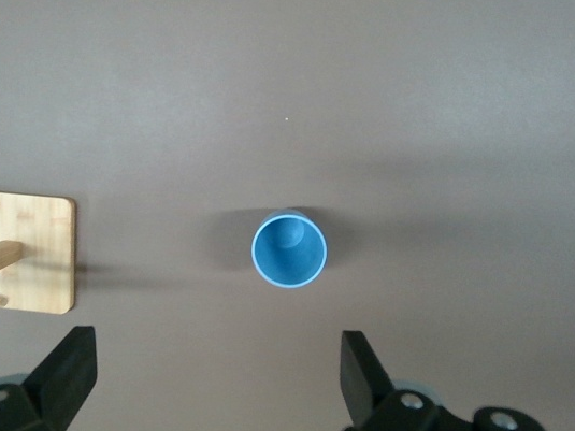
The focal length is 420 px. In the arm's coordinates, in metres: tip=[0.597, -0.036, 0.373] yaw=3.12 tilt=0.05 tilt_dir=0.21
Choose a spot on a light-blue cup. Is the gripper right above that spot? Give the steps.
Light-blue cup: at (288, 245)
Spot straight below the gripper: (253, 214)
Error right in the picture ≈ 0.046 m
Error up in the picture ≈ -0.042 m
Picture right, in the arm's axes = (cos(yaw), sin(yaw)) = (cos(3.12), sin(3.12)) = (-1.000, 0.022)
Picture up, in the arm's axes = (-sin(yaw), cos(yaw)) = (-0.022, -1.000)
Move = error right × picture right + error up × picture up = 0.046 × (-1.000, 0.022) + (-0.042) × (-0.022, -1.000) = (-0.045, 0.043) m
Goal = tip + move = (0.597, -0.036) + (-0.045, 0.043) = (0.552, 0.007) m
Length of the move = √((-0.045)² + 0.043²) = 0.062 m
Lined up (within 0.02 m)? 0.062 ≥ 0.02, so no
